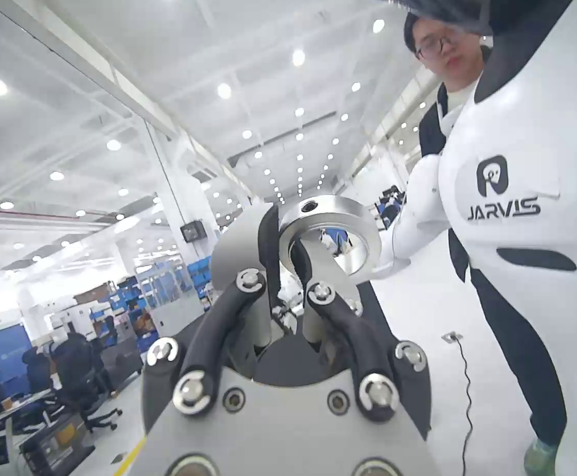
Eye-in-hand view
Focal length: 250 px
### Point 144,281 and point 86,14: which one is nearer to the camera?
point 86,14

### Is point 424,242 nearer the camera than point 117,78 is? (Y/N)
Y

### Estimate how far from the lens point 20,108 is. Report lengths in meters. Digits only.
3.7

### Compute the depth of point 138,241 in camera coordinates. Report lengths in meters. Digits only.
7.2

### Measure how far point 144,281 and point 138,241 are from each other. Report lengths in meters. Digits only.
2.3

